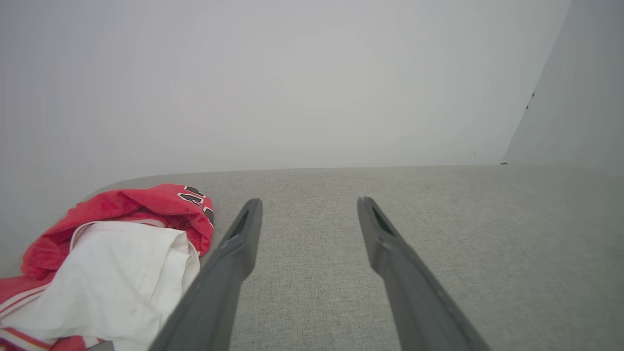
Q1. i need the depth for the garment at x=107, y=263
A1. 7.9 inches or so.

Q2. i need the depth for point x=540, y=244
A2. 11.1 inches or so.

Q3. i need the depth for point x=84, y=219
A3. 8.7 inches or so.

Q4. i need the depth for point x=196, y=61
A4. 18.3 inches or so.

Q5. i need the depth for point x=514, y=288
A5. 9.2 inches or so.

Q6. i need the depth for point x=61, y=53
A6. 16.5 inches or so.

